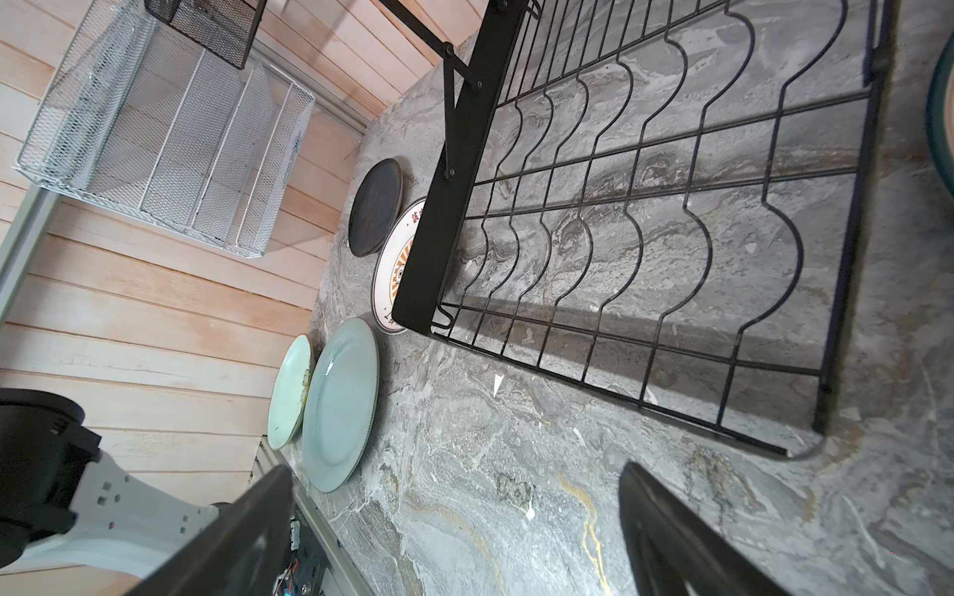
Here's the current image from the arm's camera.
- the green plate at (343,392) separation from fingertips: 449 millimeters
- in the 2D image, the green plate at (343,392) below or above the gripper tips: above
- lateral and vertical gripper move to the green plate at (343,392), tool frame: 161 millimeters to the left, 263 millimeters down
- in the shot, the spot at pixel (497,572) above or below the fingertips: below
